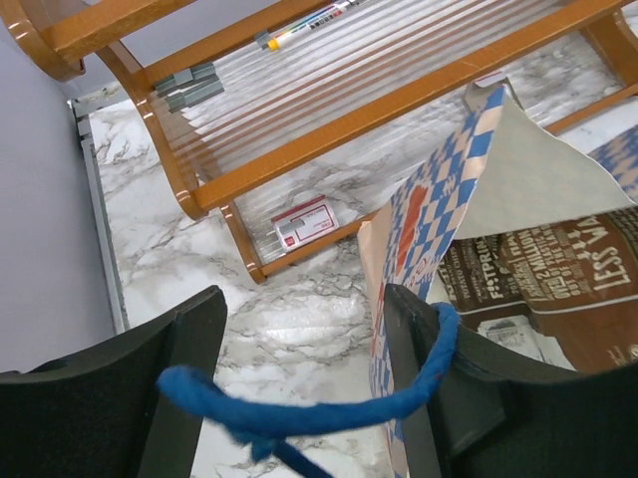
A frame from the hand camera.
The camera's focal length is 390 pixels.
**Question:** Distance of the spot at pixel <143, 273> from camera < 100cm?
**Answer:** Yes.

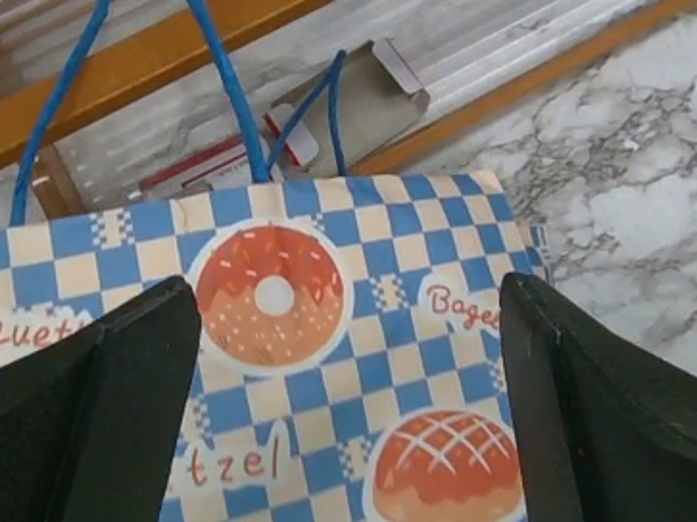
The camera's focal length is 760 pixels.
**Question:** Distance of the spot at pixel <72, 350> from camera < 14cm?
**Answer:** Yes.

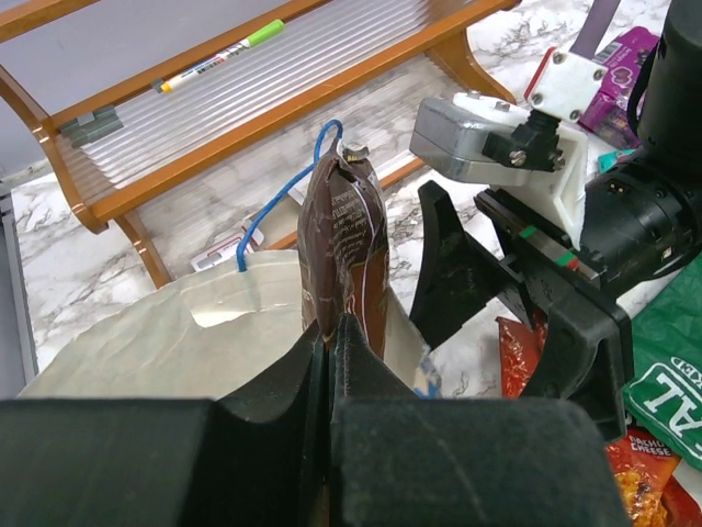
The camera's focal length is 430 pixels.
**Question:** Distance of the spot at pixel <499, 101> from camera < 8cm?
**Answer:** No.

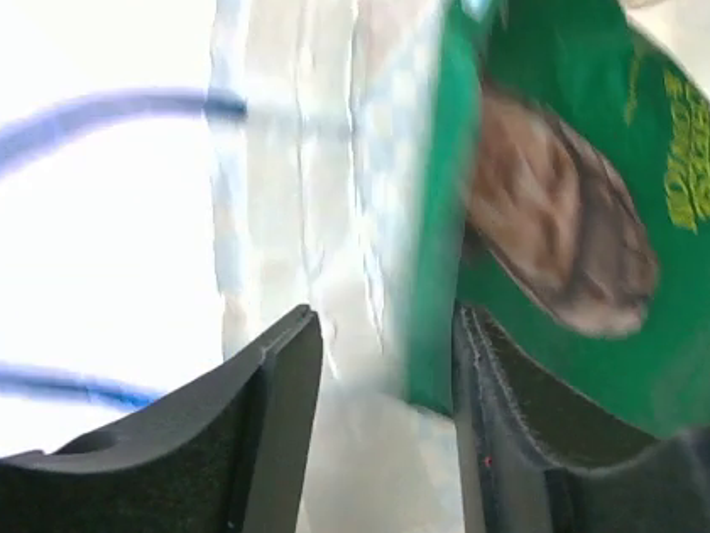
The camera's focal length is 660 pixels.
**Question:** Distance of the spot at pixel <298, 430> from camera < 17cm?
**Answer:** Yes.

